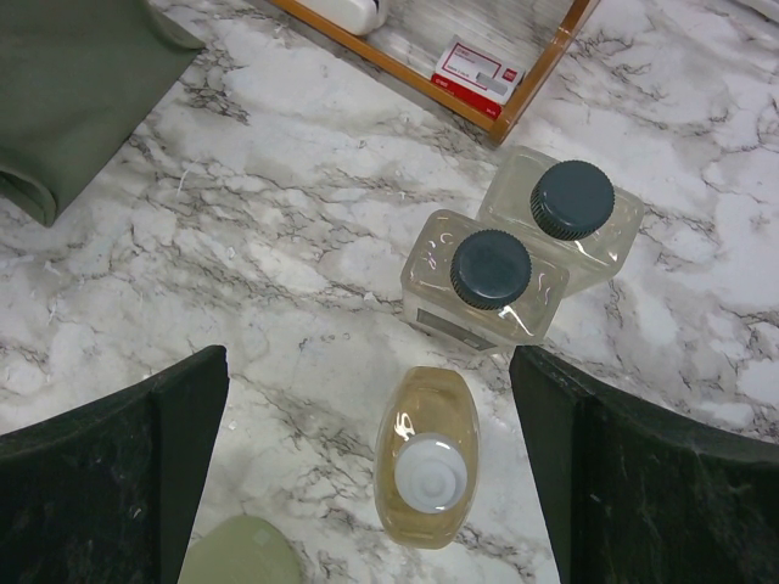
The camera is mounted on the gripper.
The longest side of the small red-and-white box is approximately 0.07 metres.
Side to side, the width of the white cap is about 0.03 metres.
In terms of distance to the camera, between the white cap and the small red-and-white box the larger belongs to the small red-and-white box.
